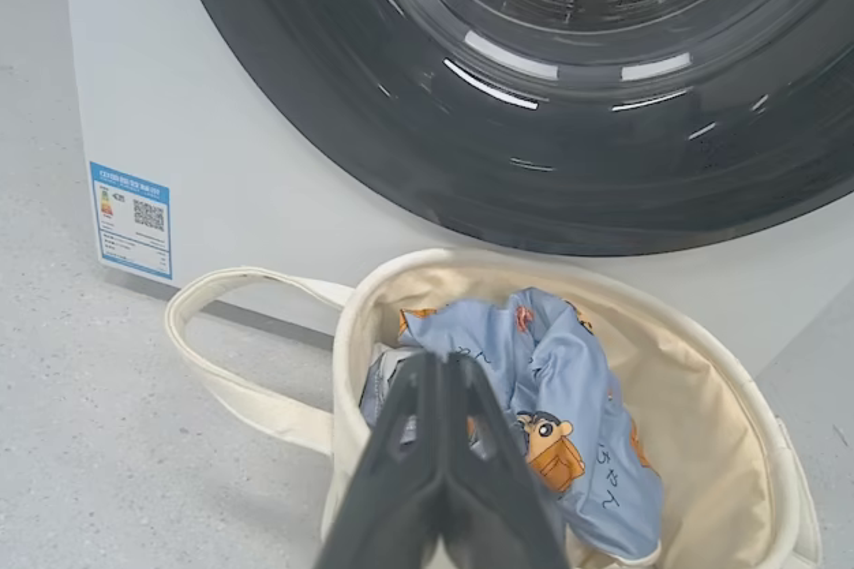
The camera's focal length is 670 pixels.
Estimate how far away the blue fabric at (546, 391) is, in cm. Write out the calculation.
True span ≈ 20.6 cm
Endpoints: (462, 299), (659, 515)
Span in the image = √((659 - 462)² + (515 - 299)²) = 292 px
Distance from the camera = focal length × true span / span in the image = 670 × 20.6 / 292 = 47.3 cm
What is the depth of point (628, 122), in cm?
43.8
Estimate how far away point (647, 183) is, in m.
0.447
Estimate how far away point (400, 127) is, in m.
0.449
